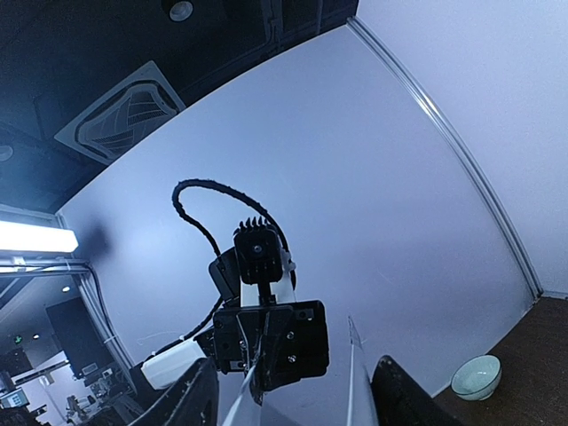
What's the depth to the surface at column 106, row 91, in m? Round it.
1.60
From the camera's point of view, is the surface at column 279, row 365 more than 0.1 meters away? Answer yes or no.
Yes
Where along the depth axis is the surface at column 495, row 198, counting from the camera, in m? Round it.
0.65
Is the surface at column 278, row 290 or is the surface at column 537, row 224 the farther one from the camera?
surface at column 537, row 224
